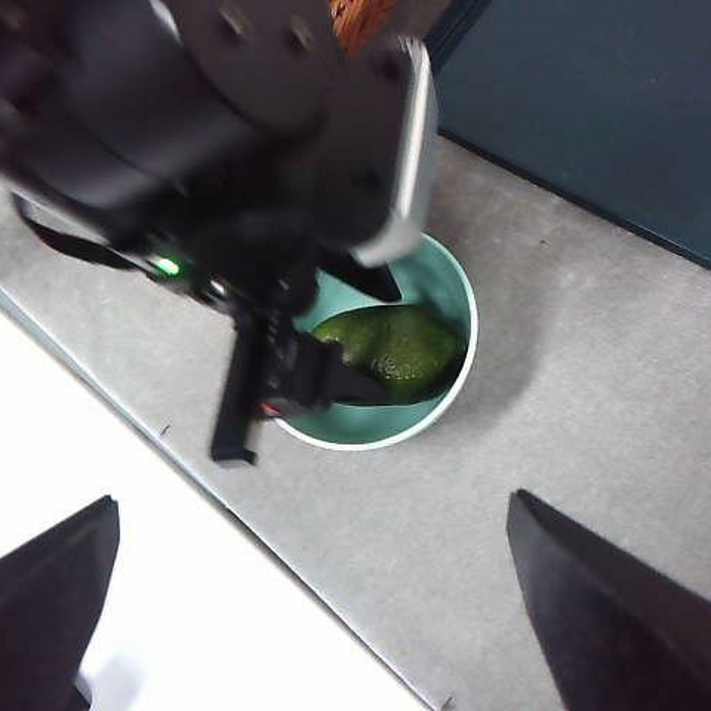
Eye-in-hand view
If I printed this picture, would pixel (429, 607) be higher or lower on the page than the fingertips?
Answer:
lower
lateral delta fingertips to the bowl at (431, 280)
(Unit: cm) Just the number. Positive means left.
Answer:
-6.2
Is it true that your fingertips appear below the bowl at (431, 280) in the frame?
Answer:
yes
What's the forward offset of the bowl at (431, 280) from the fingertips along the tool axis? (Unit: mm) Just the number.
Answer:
242
